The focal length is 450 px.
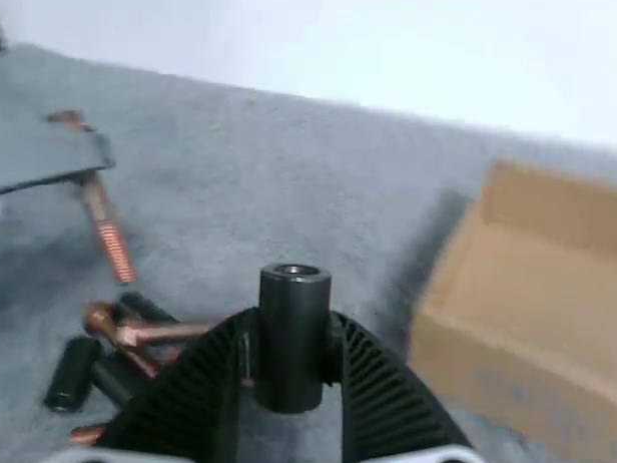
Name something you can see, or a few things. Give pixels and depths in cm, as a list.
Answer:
- open cardboard box [545, 296]: 26.7 cm
- held bolt [100, 227]: 18.9 cm
- upright black sleeve [295, 330]: 11.9 cm

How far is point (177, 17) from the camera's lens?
0.515m

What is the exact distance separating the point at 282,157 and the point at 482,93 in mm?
195

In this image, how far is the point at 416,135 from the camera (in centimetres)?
42.6

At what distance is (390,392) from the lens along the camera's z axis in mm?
94

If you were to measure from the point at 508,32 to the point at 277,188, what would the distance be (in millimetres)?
236

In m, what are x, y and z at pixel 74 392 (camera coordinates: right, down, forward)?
(-0.108, 0.075, 0.212)

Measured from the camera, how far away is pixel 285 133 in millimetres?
434

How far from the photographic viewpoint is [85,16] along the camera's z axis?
0.577 metres

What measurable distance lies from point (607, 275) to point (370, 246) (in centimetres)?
14.8

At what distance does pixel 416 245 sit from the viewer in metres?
0.306

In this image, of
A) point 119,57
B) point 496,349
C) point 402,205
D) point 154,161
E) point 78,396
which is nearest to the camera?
point 496,349

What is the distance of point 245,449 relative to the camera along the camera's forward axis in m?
0.200

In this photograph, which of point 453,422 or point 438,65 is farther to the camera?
point 438,65

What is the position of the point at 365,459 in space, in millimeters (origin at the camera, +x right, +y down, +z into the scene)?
(10, 39, 78)

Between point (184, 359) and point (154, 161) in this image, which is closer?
point (184, 359)

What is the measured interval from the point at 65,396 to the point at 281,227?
6.50 inches

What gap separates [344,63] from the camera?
1.509ft
